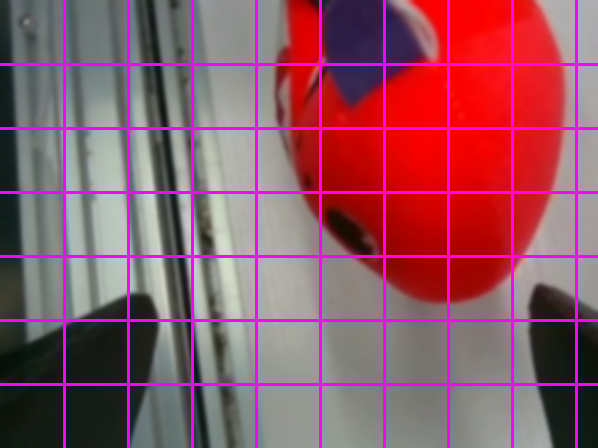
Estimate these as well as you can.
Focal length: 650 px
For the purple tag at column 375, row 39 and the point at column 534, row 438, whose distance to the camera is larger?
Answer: the point at column 534, row 438
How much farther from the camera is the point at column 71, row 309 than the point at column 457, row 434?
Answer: 7.1 cm
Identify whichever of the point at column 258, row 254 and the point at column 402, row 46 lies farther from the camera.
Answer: the point at column 258, row 254
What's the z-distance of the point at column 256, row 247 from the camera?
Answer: 37.9 cm
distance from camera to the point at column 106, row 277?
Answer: 39.7 cm
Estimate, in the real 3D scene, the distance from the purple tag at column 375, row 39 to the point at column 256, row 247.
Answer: 21.2 cm
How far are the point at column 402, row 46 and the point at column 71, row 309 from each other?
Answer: 28.7 cm
